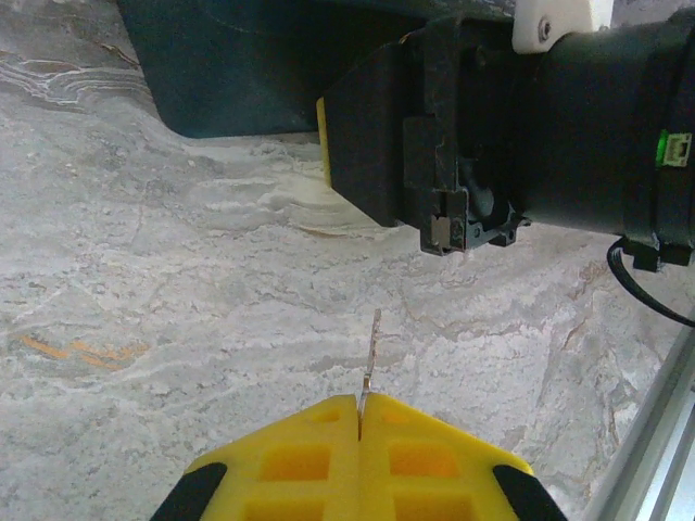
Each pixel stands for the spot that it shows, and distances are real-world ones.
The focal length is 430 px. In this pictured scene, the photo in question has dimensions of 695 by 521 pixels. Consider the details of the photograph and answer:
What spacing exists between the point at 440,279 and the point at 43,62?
18.6 cm

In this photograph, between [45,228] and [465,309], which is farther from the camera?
[465,309]

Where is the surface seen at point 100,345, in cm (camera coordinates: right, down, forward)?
(-7.4, 2.6, 12.8)

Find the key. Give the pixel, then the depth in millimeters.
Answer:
(371, 350), 176 millimeters

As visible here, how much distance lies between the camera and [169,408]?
0.131 meters

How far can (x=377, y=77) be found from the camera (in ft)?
0.346

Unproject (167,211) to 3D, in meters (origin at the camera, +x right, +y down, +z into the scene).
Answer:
(-0.064, -0.018, 0.154)

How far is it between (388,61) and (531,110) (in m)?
0.036

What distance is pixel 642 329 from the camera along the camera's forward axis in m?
0.307

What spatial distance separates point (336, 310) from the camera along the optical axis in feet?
0.577

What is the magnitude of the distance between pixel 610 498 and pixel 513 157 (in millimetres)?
219

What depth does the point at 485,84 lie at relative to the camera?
9.4 centimetres

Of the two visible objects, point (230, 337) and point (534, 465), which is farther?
point (534, 465)

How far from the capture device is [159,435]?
12.7 cm

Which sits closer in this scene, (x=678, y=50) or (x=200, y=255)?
(x=678, y=50)

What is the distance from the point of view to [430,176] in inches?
4.23

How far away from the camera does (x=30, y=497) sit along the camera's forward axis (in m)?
0.108

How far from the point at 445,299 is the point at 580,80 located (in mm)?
138
